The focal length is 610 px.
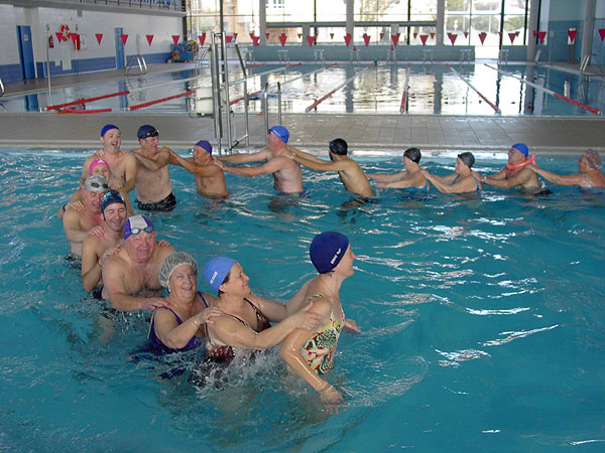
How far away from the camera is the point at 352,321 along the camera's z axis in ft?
13.0

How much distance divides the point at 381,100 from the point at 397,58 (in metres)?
19.0

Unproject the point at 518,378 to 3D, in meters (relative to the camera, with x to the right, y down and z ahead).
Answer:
(1.41, 0.99, 3.97)

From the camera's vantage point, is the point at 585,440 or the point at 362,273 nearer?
the point at 585,440

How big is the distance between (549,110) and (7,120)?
39.6 ft

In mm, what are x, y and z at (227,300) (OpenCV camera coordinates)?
(-391, 386, 3178)

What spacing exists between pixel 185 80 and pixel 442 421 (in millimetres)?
22087

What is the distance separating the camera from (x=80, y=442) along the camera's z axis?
3.41m

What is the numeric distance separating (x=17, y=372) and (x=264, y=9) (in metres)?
38.0

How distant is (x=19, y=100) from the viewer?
1734cm

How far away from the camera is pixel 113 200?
441 cm

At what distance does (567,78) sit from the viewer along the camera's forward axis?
23109 millimetres

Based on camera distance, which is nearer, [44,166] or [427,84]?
[44,166]

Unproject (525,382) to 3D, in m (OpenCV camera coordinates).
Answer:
(1.44, 1.00, 3.93)

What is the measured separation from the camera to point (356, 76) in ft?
81.6

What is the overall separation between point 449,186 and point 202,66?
28321mm

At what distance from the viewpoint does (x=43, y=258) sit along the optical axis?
6016 mm

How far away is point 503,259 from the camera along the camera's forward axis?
5.89 m

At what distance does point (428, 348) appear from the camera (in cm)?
436

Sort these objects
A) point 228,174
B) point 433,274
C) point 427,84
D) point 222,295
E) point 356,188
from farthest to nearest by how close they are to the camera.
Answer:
point 427,84 → point 228,174 → point 356,188 → point 433,274 → point 222,295

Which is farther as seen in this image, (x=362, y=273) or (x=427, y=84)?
(x=427, y=84)

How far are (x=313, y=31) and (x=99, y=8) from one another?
15.8 metres

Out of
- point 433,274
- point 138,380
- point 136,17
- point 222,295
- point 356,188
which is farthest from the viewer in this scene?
point 136,17
